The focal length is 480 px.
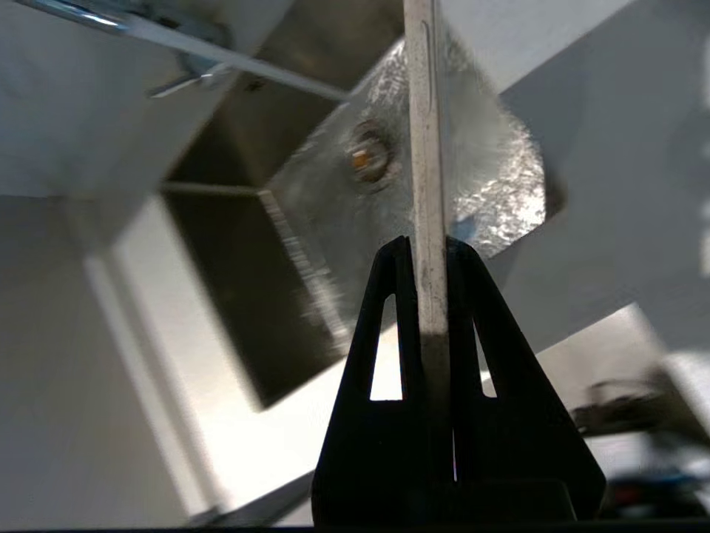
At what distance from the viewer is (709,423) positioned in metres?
0.381

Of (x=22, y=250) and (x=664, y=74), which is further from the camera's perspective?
(x=22, y=250)

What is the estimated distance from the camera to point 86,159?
91.5cm

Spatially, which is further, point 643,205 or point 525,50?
point 525,50

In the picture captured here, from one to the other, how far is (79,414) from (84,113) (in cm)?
49.6

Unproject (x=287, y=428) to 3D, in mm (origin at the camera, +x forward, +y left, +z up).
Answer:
(647, 91, -218)

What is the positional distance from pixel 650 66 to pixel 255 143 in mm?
661

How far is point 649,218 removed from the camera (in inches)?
15.97

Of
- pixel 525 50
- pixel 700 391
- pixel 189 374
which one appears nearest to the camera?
pixel 700 391

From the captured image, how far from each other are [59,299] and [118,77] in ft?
1.255

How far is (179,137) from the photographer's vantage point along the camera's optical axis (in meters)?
0.950

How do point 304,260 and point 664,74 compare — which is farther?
point 304,260

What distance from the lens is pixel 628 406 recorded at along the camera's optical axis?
1.372 feet

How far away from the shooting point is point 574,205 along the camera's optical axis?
17.56 inches

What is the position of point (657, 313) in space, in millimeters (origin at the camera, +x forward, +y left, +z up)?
(401, -265, -41)

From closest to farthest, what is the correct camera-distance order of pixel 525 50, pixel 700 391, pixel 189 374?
pixel 700 391 → pixel 525 50 → pixel 189 374

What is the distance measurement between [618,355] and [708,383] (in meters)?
0.071

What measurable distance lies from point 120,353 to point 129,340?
0.096 ft

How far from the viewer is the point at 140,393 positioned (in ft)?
2.699

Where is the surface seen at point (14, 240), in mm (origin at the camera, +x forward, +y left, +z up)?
(829, 575, 44)

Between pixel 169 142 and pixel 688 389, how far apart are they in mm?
929

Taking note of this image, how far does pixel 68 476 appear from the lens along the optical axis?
68.5 centimetres

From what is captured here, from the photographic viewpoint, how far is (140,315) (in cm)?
88.4
